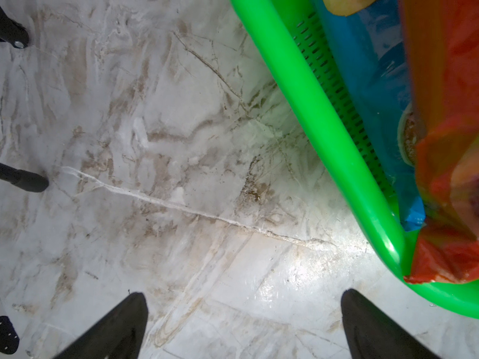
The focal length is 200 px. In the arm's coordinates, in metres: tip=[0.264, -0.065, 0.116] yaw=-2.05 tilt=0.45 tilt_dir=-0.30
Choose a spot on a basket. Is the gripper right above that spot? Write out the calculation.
Basket: pixel (281, 24)
Where the gripper would land: (253, 236)
Gap right in the image ≈ 0.018 m
Gap up in the image ≈ 0.122 m
Image right, in the arm's axes = (cos(yaw), sin(yaw)) = (cos(-2.05), sin(-2.05)) = (-0.461, -0.887)
Image up, in the arm's axes = (-sin(yaw), cos(yaw)) = (0.887, -0.461)
Move = gap right × image right + gap up × image up = 0.018 × (-0.461, -0.887) + 0.122 × (0.887, -0.461) = (0.100, -0.072) m
Target = tip + move = (0.264, -0.065) + (0.100, -0.072) = (0.364, -0.137) m
Distance to move = √(0.100² + (-0.072)²) = 0.123 m
Lined up (within 0.02 m)? 0.123 ≥ 0.02, so no
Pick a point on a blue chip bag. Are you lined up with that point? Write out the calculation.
Blue chip bag: pixel (365, 34)
Where the gripper would land: (253, 236)
Gap right in the image ≈ 0.069 m
Gap up in the image ≈ 0.133 m
Image right, in the arm's axes = (cos(yaw), sin(yaw)) = (cos(-2.05), sin(-2.05)) = (-0.461, -0.887)
Image up, in the arm's axes = (-sin(yaw), cos(yaw)) = (0.887, -0.461)
Move = gap right × image right + gap up × image up = 0.069 × (-0.461, -0.887) + 0.133 × (0.887, -0.461) = (0.086, -0.123) m
Target = tip + move = (0.264, -0.065) + (0.086, -0.123) = (0.350, -0.188) m
Distance to move = √(0.086² + (-0.123)²) = 0.150 m
Lined up (within 0.02 m)? 0.150 ≥ 0.02, so no
